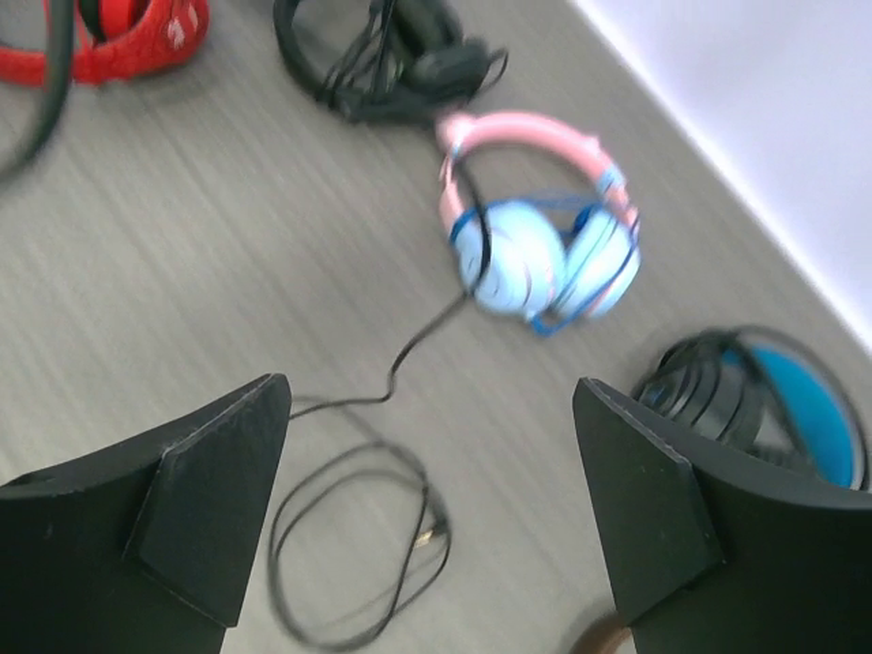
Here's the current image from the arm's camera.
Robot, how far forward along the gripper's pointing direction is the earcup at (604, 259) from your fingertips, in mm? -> Still 218 millimeters.
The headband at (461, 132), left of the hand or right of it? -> right
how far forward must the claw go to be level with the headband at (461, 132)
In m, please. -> 0.347 meters more.
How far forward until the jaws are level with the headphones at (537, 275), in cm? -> About 19.9 centimeters along the axis.
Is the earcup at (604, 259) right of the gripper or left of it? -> It's right for the earcup at (604, 259).
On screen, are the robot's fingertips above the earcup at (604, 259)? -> No.
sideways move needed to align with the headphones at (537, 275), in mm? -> I'd say 75 millimeters right.
